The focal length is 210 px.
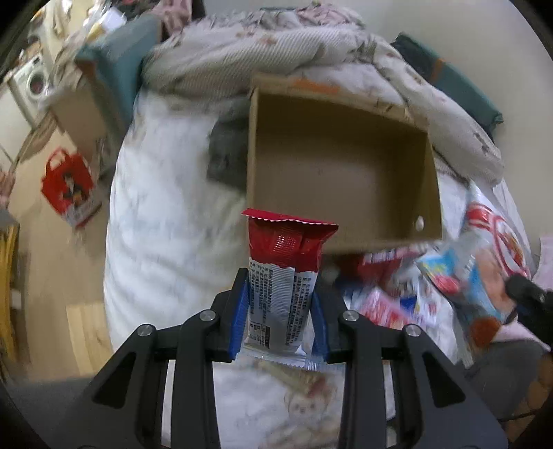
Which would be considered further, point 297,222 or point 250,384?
point 250,384

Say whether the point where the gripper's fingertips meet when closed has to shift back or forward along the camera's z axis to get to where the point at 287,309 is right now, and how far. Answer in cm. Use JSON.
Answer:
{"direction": "back", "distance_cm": 2.7}

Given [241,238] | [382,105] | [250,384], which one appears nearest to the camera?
[250,384]

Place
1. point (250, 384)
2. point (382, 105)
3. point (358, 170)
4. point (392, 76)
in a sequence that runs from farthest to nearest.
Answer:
point (392, 76), point (382, 105), point (358, 170), point (250, 384)

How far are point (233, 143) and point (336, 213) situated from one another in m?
0.191

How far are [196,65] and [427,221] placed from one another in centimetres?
53.6

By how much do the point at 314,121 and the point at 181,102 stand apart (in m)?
0.323

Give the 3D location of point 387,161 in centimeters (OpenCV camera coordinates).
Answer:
(20.9, -11.5, 35.6)

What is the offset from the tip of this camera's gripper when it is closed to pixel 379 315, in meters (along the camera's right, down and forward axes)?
(0.116, 0.073, 0.076)

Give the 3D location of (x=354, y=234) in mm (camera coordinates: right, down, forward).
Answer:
(121, 20, 319)

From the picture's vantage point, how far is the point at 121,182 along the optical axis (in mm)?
311

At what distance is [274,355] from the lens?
0.396 ft

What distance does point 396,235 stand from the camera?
33.4cm

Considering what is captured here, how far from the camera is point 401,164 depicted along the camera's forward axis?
34.1cm

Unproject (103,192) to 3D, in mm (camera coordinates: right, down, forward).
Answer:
(-682, -114, 621)

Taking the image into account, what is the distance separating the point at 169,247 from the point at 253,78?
336mm

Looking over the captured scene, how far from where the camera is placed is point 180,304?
9.42 inches

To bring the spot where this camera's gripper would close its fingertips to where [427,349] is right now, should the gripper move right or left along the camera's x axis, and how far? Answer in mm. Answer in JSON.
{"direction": "right", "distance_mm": 52}

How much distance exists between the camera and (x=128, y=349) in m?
0.052

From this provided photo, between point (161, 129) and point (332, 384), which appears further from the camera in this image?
point (161, 129)

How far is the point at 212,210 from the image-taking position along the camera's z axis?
12.16 inches

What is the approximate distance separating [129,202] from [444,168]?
71.4 centimetres

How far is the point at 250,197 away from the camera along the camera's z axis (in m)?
0.205

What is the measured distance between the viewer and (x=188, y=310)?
9.35 inches

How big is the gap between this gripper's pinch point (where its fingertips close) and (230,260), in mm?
159

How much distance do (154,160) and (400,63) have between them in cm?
78.4

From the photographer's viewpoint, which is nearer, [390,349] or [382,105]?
[390,349]
